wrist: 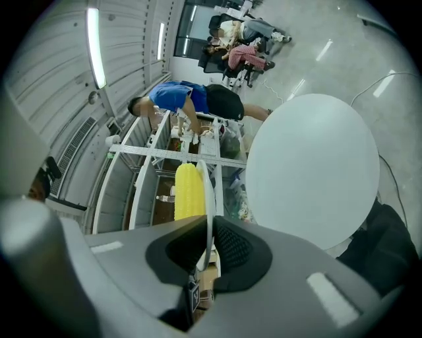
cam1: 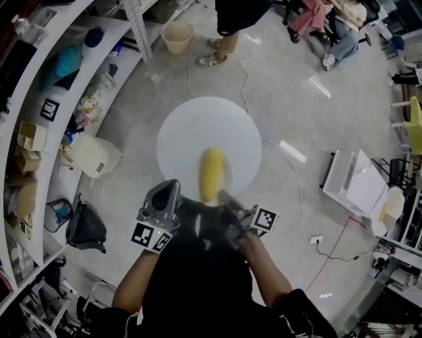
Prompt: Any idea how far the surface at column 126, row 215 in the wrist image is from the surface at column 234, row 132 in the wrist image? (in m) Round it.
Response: 2.1 metres or so.

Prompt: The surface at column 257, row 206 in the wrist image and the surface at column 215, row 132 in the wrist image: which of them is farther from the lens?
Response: It's the surface at column 215, row 132 in the wrist image.

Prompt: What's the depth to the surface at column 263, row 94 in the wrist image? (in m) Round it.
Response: Estimated at 1.2 metres.

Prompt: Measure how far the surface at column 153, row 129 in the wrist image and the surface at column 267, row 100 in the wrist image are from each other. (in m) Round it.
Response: roughly 2.2 metres

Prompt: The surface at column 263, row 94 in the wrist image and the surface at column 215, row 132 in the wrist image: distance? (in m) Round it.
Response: The distance is about 1.0 metres.

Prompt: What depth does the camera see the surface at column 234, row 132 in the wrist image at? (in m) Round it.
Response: I'd estimate 1.5 metres.

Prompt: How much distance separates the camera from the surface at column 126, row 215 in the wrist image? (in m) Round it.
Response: Approximately 1.1 metres.

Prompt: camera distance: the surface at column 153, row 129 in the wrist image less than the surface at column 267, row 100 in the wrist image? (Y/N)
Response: N

